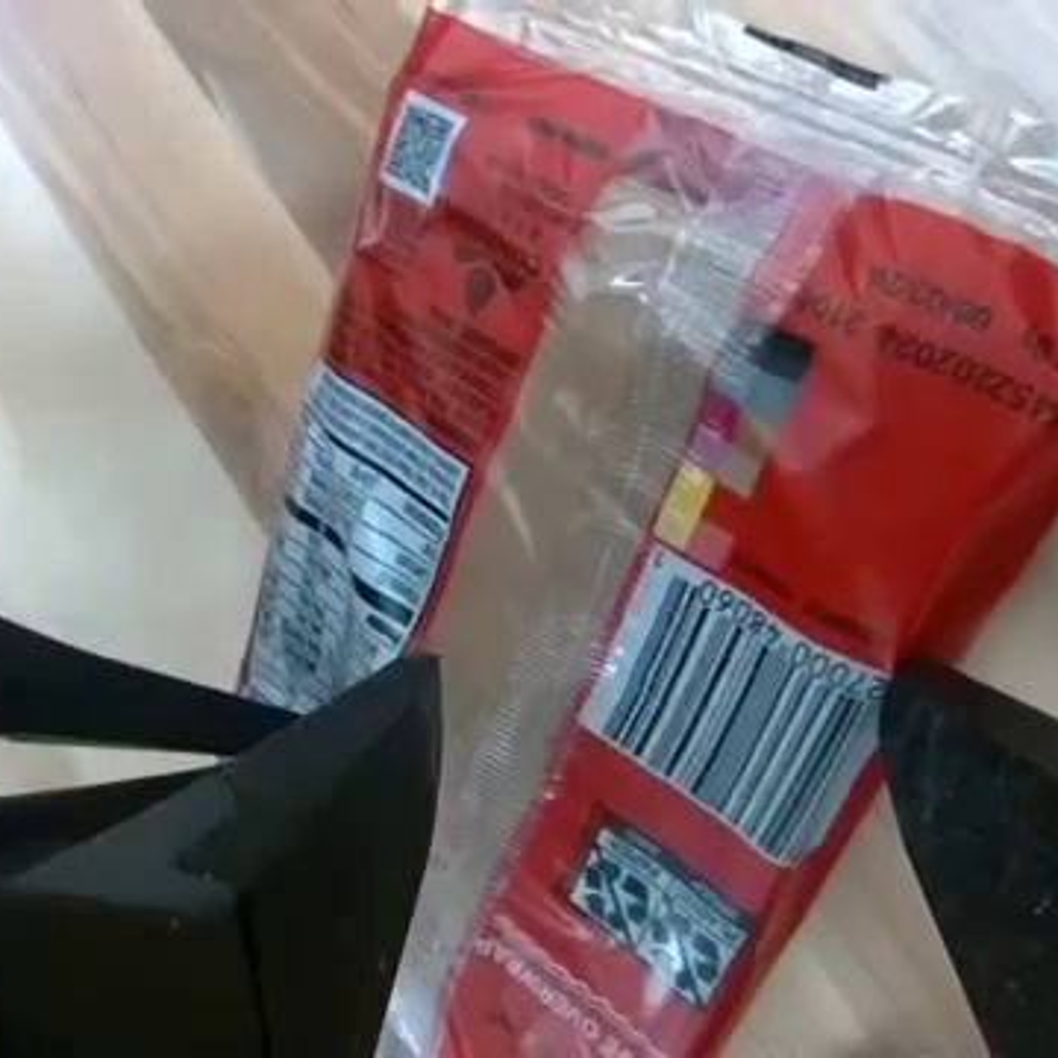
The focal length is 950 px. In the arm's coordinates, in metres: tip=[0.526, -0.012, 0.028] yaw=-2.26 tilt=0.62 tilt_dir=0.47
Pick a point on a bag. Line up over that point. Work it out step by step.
Bag: at (715, 530)
Going straight down, the gripper lands at: (694, 677)
Error right in the image ≈ 0.002 m
Error up in the image ≈ 0.018 m
Image right, in the arm's axes = (cos(yaw), sin(yaw)) = (cos(-2.26), sin(-2.26)) = (-0.636, -0.772)
Image up, in the arm's axes = (-sin(yaw), cos(yaw)) = (0.772, -0.636)
Move = error right × image right + error up × image up = 0.002 × (-0.636, -0.772) + 0.018 × (0.772, -0.636) = (0.013, -0.013) m
New position = tip + move = (0.526, -0.012) + (0.013, -0.013) = (0.539, -0.025) m
Distance to move = √(0.013² + (-0.013)²) = 0.018 m
Already lined up (within 0.02 m)? 0.018 < 0.02, so yes
